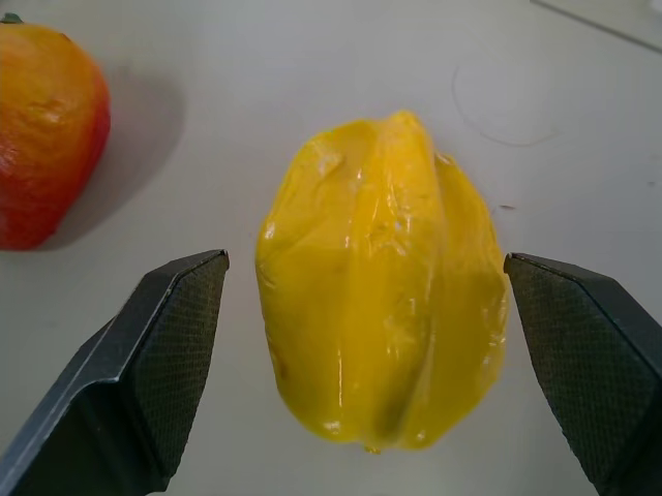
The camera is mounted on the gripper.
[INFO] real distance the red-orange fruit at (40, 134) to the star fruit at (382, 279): 11.2 cm
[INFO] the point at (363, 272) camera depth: 8.5 cm
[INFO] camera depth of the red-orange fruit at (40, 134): 12.1 cm
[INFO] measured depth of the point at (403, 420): 7.9 cm
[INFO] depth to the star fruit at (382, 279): 8.2 cm
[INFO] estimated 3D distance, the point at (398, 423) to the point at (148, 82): 16.2 cm
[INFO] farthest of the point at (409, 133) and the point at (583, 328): The point at (409, 133)
